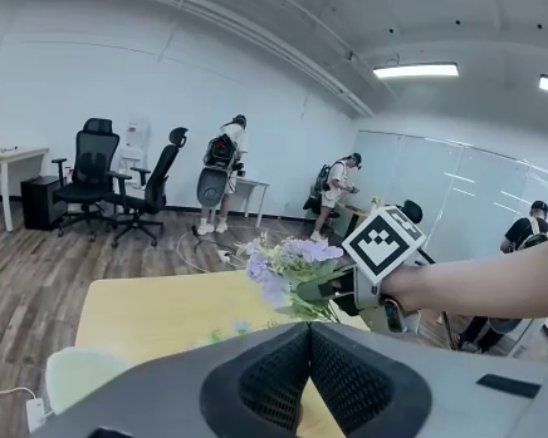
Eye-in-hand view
Operator: Please report the distance between the lens and the spot at pixel [429, 167]. [metres]
Robot: 2.97 m
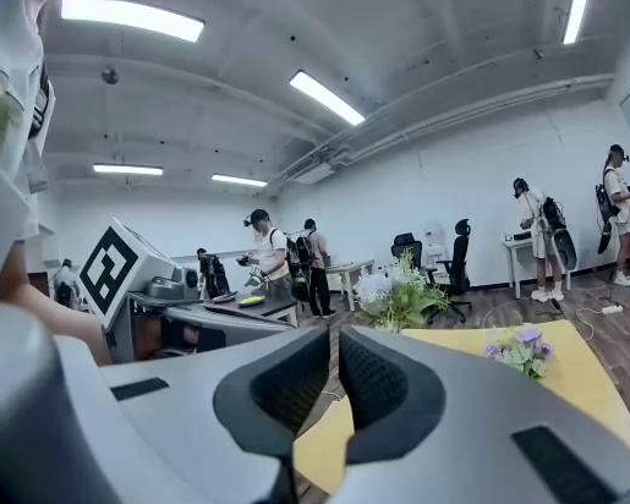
Operator: Please report the distance between the lens and the vase at pixel [401, 295]. [metres]
Robot: 0.36 m
